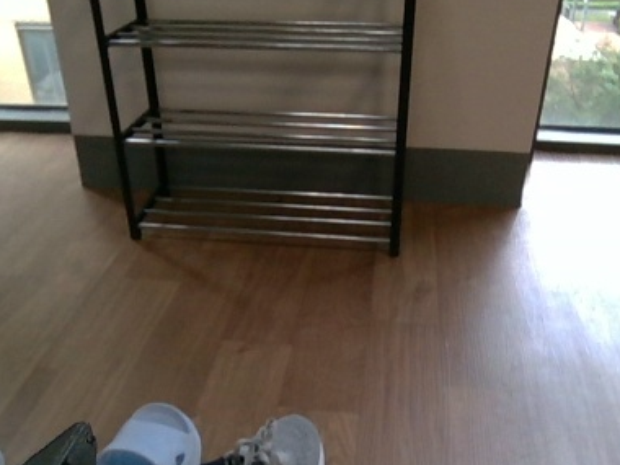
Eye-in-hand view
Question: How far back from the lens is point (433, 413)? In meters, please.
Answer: By my estimate, point (433, 413) is 0.807 m from the camera.

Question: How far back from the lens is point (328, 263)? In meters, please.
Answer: By my estimate, point (328, 263) is 1.160 m from the camera.

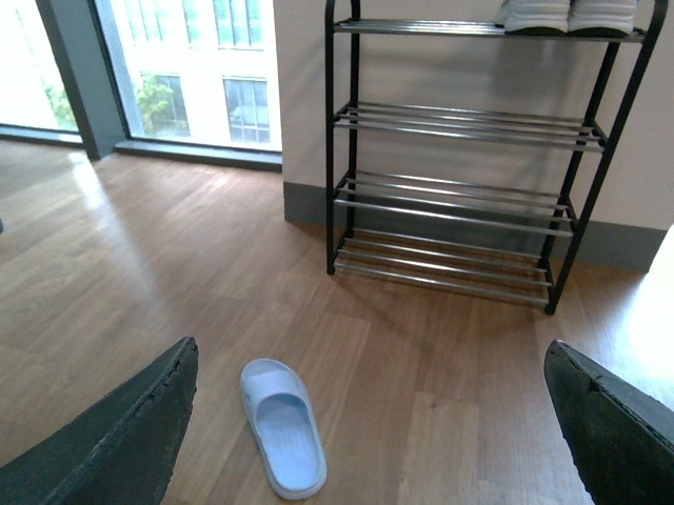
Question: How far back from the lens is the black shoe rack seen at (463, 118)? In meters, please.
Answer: By my estimate, the black shoe rack seen at (463, 118) is 0.959 m from the camera.

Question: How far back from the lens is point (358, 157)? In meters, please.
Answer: By my estimate, point (358, 157) is 1.150 m from the camera.

